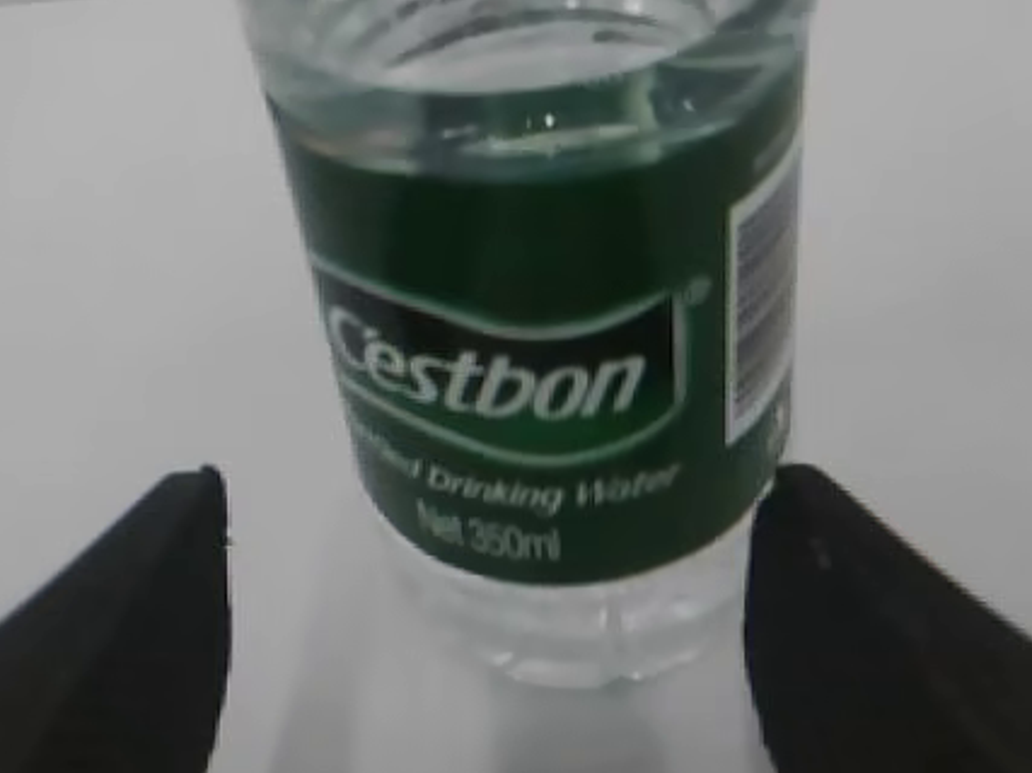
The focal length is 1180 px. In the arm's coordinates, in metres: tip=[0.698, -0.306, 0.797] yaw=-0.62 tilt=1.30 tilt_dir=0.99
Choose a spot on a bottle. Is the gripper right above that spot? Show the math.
Bottle: pixel (530, 329)
Going straight down, the gripper lands at: (518, 738)
Offset right in the image ~ 0.007 m
Offset up in the image ~ 0.007 m
Image right, in the arm's axes = (cos(yaw), sin(yaw)) = (cos(-0.62), sin(-0.62)) = (0.814, -0.581)
Image up, in the arm's axes = (-sin(yaw), cos(yaw)) = (0.581, 0.814)
Move = offset right * image right + offset up * image up = 0.007 * (0.814, -0.581) + 0.007 * (0.581, 0.814) = (0.010, 0.002) m
Target = tip + move = (0.698, -0.306) + (0.010, 0.002) = (0.708, -0.304) m
Length of the move = sqrt(0.010**2 + 0.002**2) = 0.010 m
Lined up (within 0.02 m)? 0.010 < 0.02, so yes
